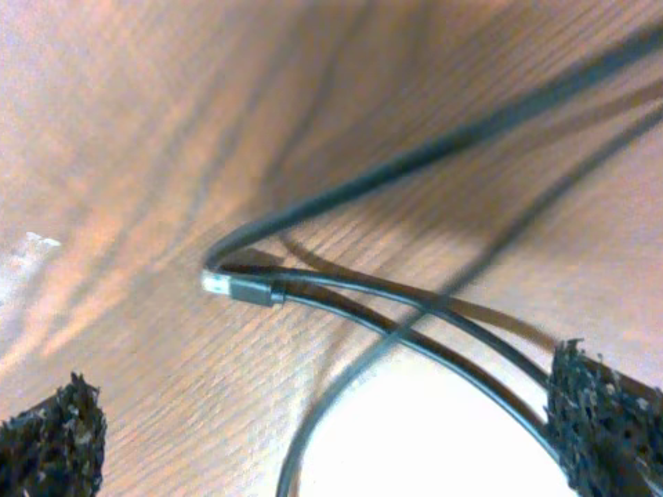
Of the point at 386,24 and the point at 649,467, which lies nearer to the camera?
Looks like the point at 649,467.
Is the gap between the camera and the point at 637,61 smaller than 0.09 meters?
nope
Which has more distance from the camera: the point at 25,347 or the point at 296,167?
I think the point at 25,347.
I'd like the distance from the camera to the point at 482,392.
Depth: 0.153 meters.
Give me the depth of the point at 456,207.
I'd say 0.152 meters.
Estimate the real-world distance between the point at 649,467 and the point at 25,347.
Roughly 0.231 meters in a straight line.
